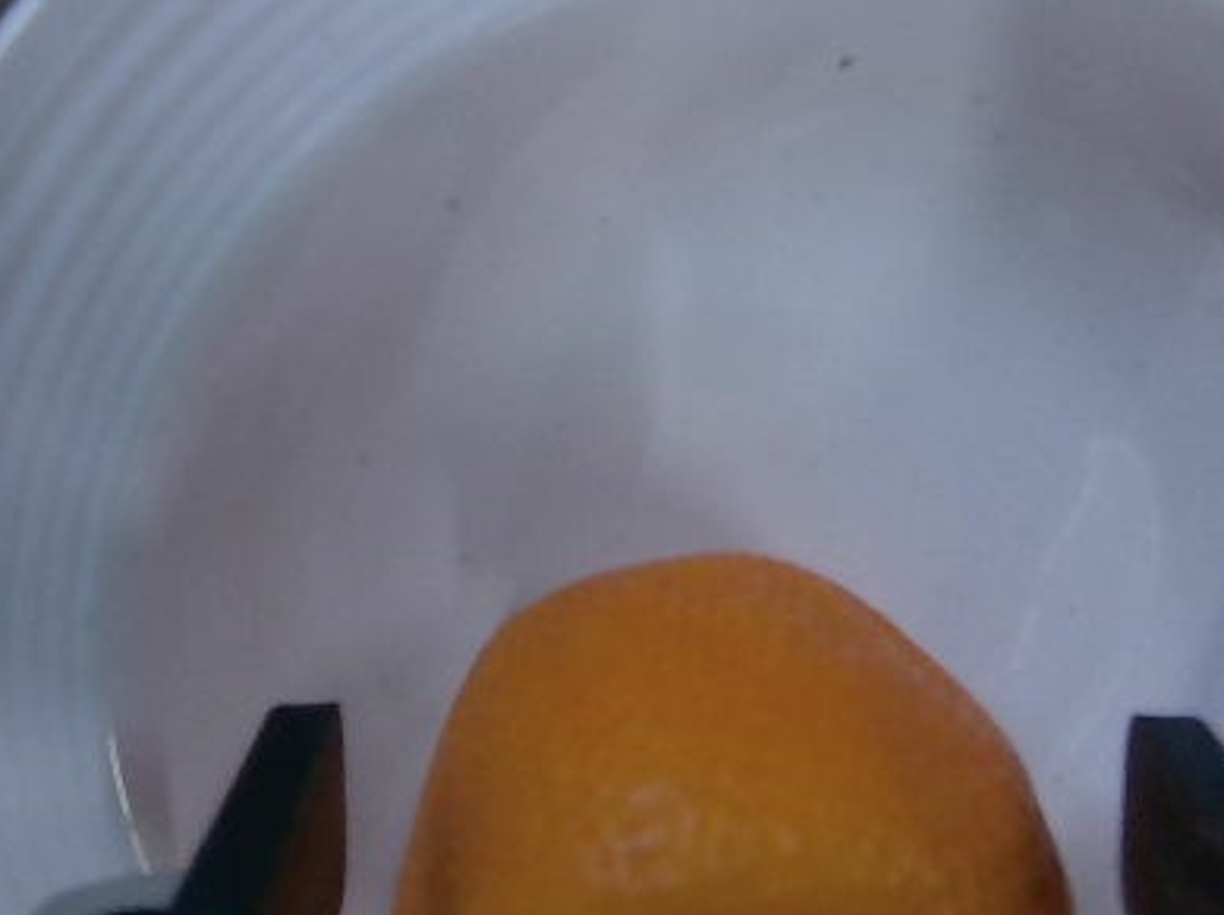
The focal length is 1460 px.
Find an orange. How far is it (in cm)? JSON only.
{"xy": [725, 819], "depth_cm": 12.5}
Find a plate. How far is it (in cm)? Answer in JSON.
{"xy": [892, 80], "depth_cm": 15.3}
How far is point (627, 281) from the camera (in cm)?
16.4
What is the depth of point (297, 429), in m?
0.159
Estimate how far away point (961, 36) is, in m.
0.149
